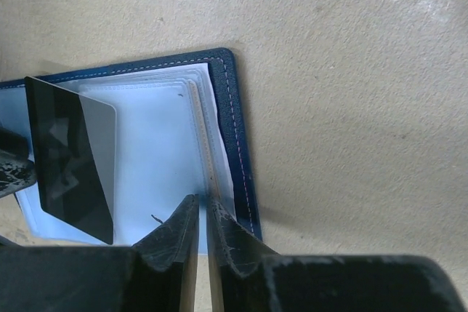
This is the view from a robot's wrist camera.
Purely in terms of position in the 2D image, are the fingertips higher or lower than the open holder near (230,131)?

lower

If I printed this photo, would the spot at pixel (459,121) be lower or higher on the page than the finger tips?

higher

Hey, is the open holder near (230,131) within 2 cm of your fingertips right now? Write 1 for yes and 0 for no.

0

